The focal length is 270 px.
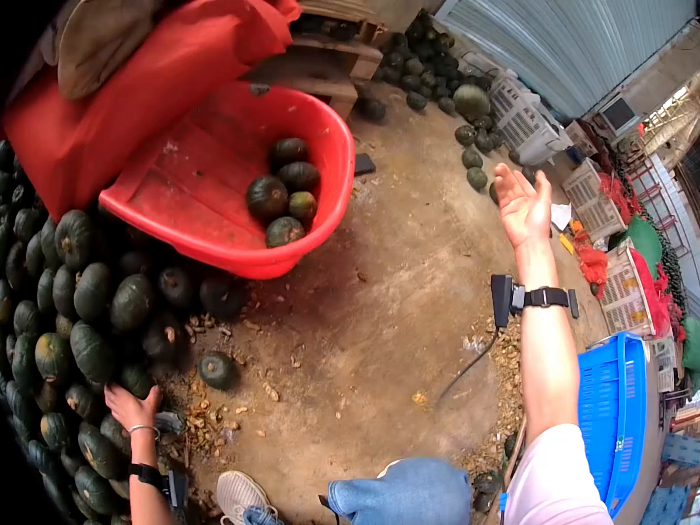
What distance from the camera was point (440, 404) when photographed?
0.61 m

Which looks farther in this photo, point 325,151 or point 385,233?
point 385,233

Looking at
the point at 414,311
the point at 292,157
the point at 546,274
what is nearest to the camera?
the point at 546,274

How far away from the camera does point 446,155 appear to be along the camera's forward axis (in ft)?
3.45

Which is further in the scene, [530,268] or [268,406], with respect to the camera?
[268,406]

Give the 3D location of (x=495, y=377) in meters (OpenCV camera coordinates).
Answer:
(0.443, 0.369, 0.700)

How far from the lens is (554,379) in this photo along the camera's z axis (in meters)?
0.23

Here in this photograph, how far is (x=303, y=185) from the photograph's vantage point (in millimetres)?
623

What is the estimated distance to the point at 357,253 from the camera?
0.72 m

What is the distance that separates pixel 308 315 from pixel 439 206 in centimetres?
60.0

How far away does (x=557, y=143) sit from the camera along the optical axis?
1168 millimetres

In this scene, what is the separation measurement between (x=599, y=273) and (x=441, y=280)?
1298mm

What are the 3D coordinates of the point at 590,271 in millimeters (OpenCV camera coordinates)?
(1472, 68, 1166)

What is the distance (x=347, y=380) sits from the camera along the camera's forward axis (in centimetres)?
57.3

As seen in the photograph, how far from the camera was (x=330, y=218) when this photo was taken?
0.45 meters

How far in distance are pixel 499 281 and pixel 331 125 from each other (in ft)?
1.67

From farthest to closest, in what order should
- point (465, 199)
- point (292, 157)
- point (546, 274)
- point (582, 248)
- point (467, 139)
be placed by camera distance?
point (582, 248) → point (467, 139) → point (465, 199) → point (292, 157) → point (546, 274)

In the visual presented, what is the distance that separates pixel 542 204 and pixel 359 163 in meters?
0.64

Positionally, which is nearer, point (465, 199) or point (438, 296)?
point (438, 296)

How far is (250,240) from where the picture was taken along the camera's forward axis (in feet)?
1.85

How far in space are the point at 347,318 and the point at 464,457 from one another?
0.53m

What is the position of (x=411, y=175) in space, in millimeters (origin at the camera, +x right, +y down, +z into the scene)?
(217, -314, 918)

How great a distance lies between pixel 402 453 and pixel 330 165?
2.362 ft
